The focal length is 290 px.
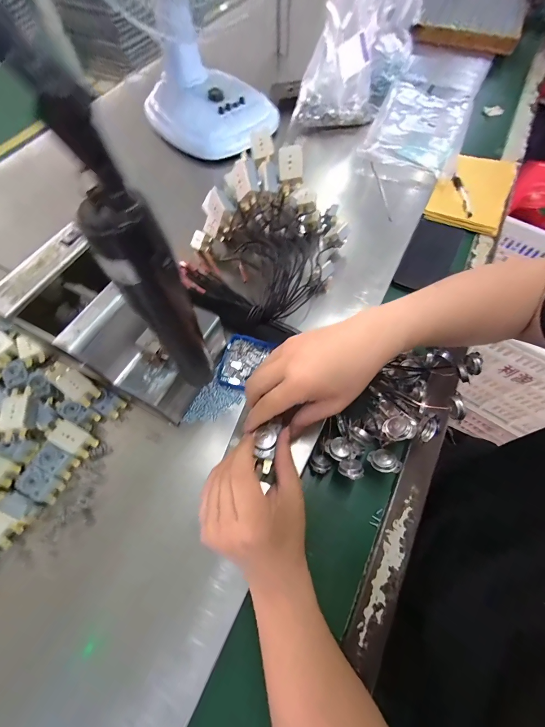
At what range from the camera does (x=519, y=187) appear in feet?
3.797

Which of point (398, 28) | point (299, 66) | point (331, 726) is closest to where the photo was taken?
point (331, 726)

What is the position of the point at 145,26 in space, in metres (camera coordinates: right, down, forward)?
(-0.199, -0.526, 0.455)

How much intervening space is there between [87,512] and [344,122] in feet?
2.762

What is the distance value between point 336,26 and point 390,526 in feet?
2.946

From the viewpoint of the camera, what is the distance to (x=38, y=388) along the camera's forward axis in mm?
373

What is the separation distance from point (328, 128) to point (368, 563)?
80.4 cm

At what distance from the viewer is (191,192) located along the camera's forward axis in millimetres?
625

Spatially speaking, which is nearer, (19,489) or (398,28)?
(19,489)

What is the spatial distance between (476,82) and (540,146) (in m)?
0.468

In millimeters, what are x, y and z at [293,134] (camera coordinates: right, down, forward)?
(46, -507, 646)

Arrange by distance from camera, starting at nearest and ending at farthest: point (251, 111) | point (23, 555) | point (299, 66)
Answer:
1. point (23, 555)
2. point (251, 111)
3. point (299, 66)

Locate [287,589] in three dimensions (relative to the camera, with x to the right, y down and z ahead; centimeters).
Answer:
(1.3, 18.8, 24.3)

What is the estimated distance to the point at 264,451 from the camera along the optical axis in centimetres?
28.4

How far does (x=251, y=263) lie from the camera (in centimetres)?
53.4

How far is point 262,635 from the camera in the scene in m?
0.255

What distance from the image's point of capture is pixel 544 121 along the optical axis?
36.87 inches

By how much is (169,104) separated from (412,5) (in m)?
0.591

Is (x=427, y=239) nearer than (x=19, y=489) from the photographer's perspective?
No

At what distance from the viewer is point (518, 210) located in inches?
49.50

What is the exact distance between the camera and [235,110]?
0.595 meters

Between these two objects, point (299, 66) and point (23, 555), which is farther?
point (299, 66)

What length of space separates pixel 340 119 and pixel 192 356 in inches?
26.82
